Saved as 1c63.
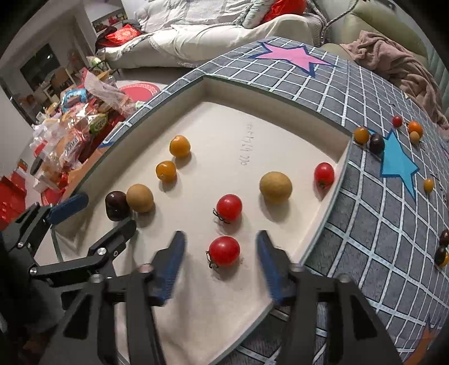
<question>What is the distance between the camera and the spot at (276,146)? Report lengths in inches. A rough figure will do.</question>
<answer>7 in</answer>
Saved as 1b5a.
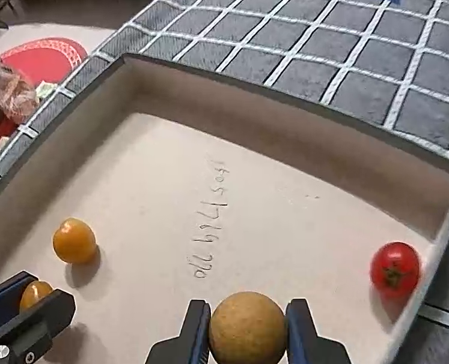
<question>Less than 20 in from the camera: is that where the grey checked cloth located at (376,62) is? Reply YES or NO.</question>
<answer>YES</answer>
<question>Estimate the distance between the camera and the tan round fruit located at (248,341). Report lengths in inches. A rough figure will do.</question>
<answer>4 in</answer>
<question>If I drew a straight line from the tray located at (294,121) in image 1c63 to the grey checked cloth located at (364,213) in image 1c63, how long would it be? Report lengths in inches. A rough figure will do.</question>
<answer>5 in</answer>
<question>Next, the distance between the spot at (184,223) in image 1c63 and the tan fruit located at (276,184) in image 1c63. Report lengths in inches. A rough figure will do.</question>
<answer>3 in</answer>
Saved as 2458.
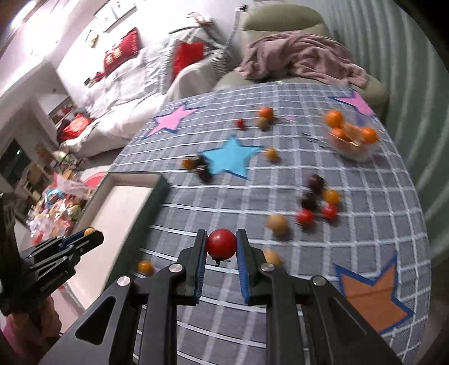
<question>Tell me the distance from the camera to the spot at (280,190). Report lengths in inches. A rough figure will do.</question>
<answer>10 in</answer>
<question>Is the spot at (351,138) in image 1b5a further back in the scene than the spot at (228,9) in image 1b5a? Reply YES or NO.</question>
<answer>NO</answer>
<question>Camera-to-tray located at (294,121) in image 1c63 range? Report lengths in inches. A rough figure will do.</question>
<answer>7 in</answer>
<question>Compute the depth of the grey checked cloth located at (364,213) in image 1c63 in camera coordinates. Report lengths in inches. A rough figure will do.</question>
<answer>5 in</answer>
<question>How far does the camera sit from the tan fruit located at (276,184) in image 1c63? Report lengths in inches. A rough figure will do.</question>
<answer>5 in</answer>
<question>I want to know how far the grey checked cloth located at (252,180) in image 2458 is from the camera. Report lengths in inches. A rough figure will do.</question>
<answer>11 in</answer>
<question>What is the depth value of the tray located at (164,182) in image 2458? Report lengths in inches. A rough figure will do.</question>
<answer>12 in</answer>
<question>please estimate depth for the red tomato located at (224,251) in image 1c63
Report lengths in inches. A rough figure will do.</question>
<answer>5 in</answer>
